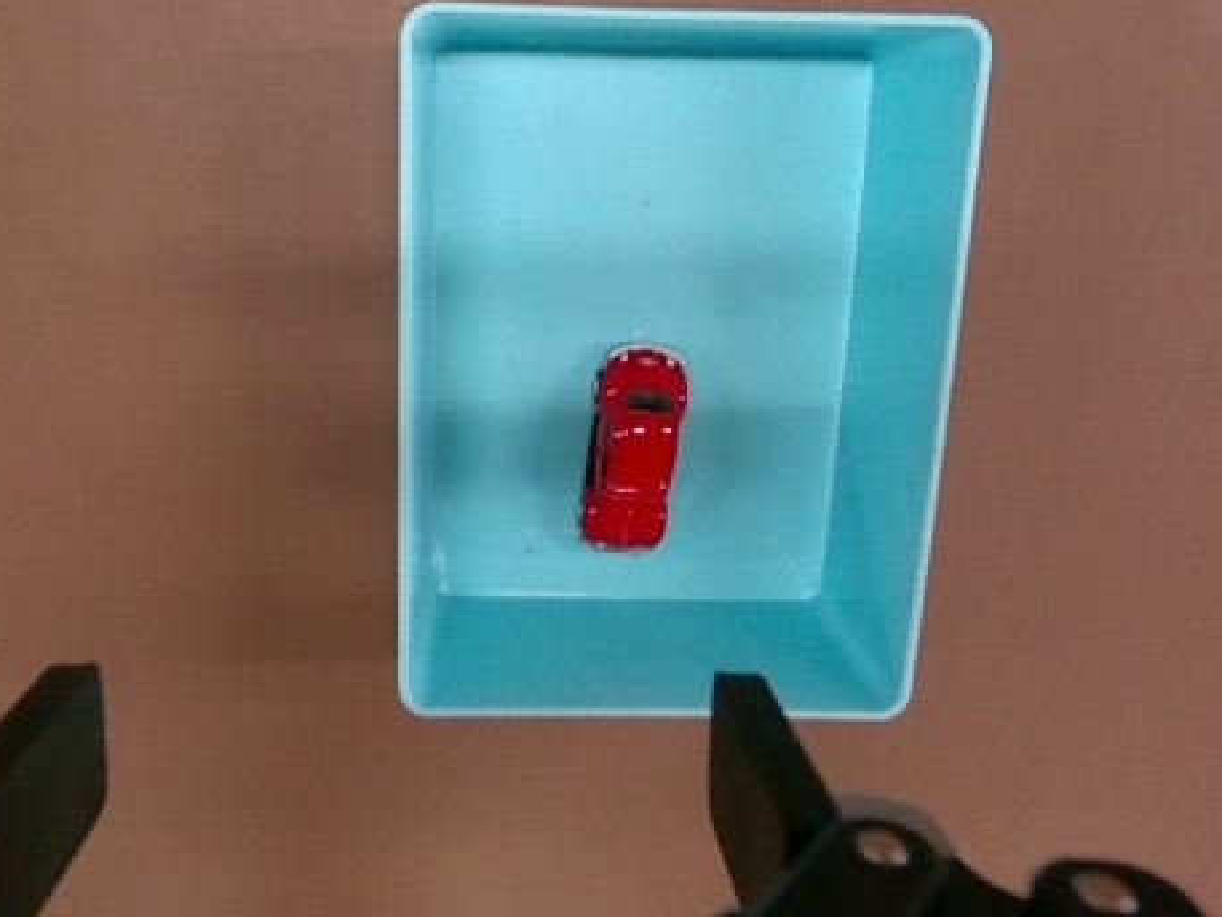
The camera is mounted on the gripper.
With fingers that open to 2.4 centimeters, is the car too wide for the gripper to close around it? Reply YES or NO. YES
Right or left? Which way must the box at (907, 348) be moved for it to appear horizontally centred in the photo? left
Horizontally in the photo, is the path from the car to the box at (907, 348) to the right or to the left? right
